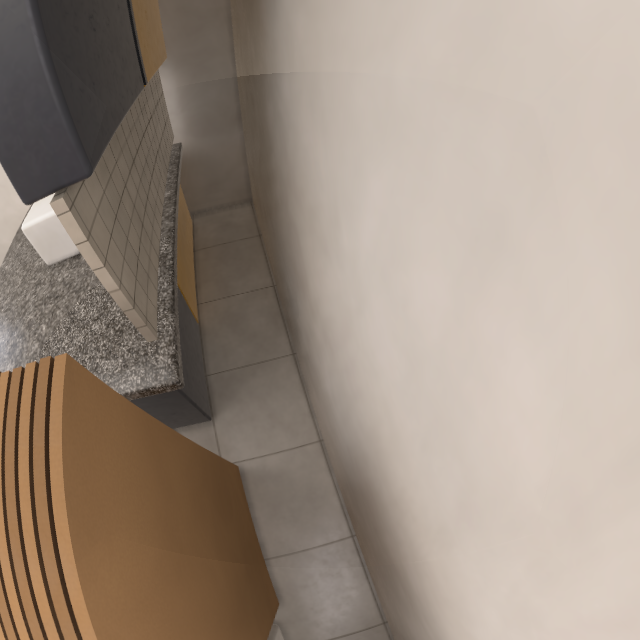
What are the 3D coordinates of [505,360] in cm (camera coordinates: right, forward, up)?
(14.2, 21.2, -3.1)

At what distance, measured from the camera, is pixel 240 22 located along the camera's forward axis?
1100mm

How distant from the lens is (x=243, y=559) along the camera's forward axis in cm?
102.6

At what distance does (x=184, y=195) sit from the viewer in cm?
264.0

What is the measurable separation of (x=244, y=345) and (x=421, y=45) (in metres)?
2.04

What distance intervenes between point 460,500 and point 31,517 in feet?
2.03

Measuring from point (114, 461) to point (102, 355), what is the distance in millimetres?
805

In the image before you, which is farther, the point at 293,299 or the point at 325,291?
the point at 293,299

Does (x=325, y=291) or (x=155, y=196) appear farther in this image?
(x=155, y=196)

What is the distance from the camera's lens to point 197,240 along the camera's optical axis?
2.65 metres

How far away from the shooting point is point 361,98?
31.2cm

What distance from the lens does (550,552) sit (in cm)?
16.1

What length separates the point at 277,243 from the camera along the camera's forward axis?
1.59m

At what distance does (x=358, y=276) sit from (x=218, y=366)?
5.613ft

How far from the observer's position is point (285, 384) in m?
1.95

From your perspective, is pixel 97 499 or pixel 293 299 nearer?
pixel 97 499

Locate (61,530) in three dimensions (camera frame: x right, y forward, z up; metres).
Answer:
(-0.369, 0.270, -0.301)

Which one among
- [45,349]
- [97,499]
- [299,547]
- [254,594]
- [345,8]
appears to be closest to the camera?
[345,8]

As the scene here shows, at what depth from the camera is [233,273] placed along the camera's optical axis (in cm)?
243.9

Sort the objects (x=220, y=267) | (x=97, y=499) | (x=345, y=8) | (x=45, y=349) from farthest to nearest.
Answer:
(x=220, y=267) → (x=45, y=349) → (x=97, y=499) → (x=345, y=8)

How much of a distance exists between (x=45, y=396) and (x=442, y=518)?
0.66 metres

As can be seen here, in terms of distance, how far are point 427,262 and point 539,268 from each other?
0.453ft

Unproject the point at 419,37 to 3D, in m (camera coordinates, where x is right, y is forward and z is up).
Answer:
(0.082, 0.178, 0.234)
